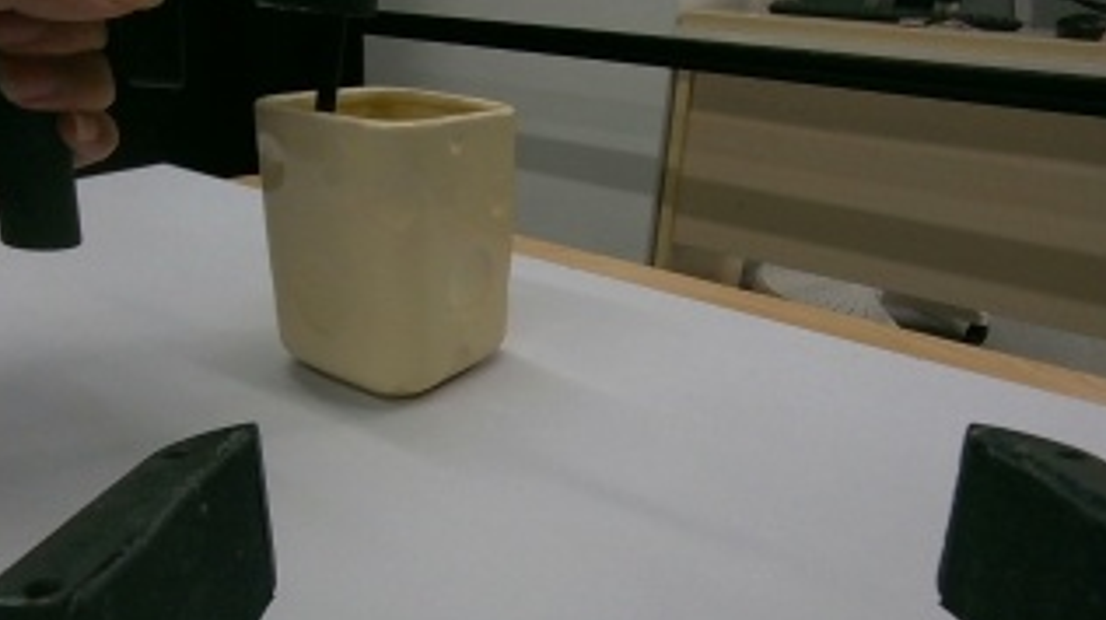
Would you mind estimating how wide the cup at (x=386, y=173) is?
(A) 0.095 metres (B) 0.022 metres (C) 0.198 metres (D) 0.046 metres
A
